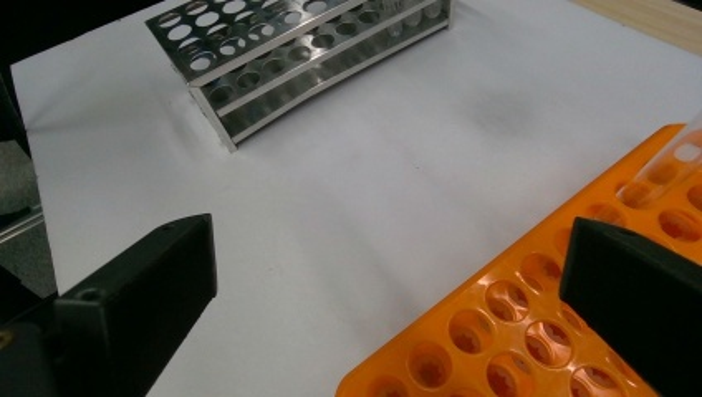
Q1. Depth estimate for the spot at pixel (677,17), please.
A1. 34.6 centimeters.

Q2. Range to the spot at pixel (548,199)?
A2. 23.8 centimeters.

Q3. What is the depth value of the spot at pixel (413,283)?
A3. 22.0 centimeters.

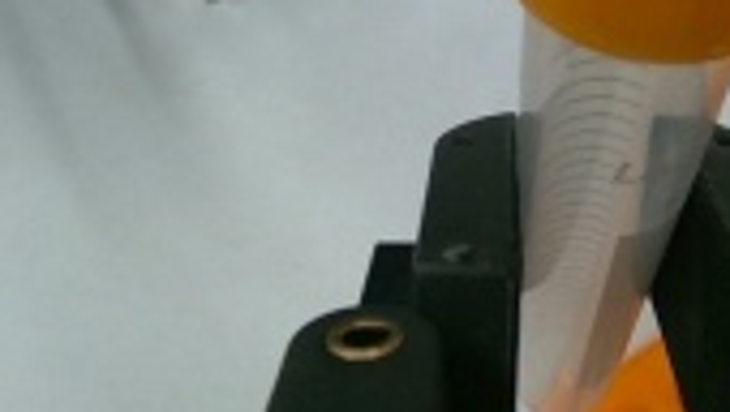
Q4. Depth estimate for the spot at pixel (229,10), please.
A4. 34.4 centimeters.

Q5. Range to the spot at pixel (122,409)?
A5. 27.8 centimeters.

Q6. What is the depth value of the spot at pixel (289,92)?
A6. 32.2 centimeters.

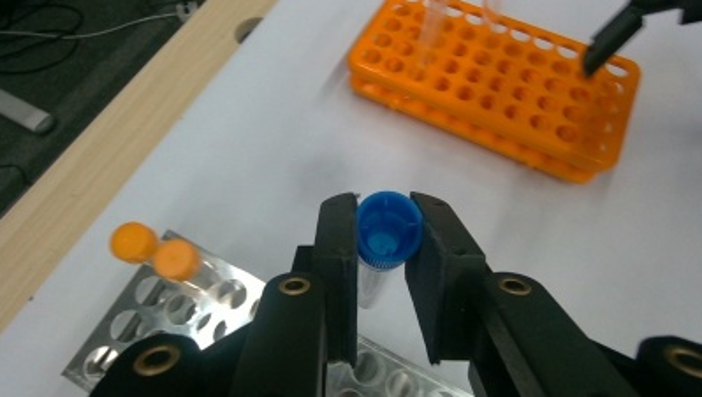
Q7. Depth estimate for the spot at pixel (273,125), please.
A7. 37.3 centimeters.

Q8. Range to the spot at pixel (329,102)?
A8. 38.5 centimeters.

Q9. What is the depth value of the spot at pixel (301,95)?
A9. 38.8 centimeters.

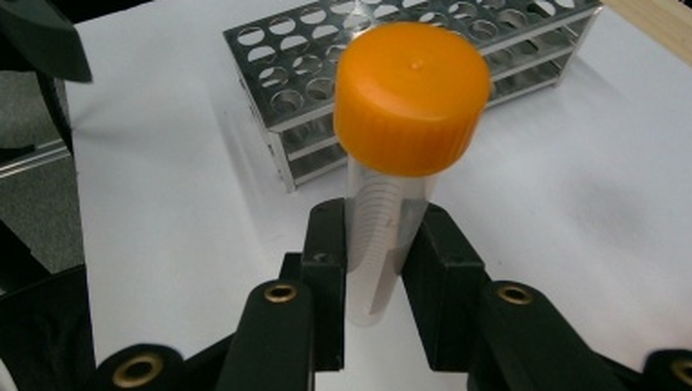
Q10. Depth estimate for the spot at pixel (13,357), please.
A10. 33.2 centimeters.

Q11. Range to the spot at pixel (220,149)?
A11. 31.8 centimeters.

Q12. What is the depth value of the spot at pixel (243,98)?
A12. 34.6 centimeters.

